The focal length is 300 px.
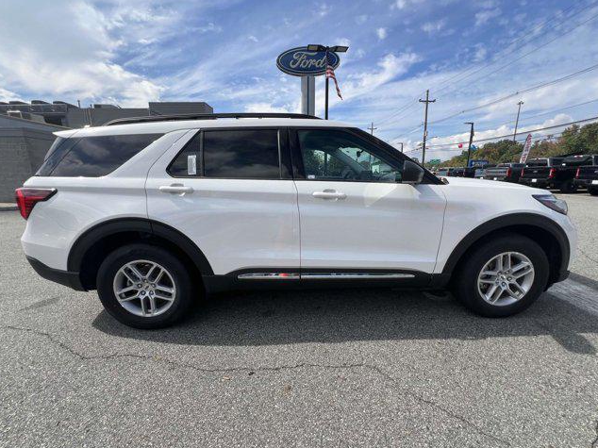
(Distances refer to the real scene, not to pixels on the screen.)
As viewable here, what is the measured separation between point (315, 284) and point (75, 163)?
7.67 feet

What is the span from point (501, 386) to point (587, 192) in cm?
2040

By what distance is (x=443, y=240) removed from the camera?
2615mm

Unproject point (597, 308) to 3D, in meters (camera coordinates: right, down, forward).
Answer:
(2.98, 0.85, 2.98)

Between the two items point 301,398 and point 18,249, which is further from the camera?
point 18,249

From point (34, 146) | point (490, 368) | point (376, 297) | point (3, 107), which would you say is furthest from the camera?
point (3, 107)

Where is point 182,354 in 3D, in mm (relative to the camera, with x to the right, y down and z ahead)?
(-925, 1032, 2366)

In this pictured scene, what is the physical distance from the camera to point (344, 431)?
1672 mm

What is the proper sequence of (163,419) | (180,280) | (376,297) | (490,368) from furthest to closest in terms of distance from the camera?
(376,297) → (180,280) → (490,368) → (163,419)

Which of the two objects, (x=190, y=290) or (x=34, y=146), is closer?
(x=190, y=290)

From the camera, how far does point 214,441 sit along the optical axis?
1.61 metres

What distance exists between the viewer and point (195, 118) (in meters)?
2.74

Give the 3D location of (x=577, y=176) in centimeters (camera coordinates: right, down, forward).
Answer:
(1309, -222, 1402)

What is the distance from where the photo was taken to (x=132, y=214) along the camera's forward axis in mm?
2486

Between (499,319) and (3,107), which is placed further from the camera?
(3,107)

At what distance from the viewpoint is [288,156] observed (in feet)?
8.54

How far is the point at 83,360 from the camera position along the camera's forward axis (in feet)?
7.51

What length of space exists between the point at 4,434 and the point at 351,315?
2494mm

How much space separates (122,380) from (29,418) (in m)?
0.48

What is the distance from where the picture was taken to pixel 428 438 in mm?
1633

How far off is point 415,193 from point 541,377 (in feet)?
5.14

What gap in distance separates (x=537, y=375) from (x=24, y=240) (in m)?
4.21

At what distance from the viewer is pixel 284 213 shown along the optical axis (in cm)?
248
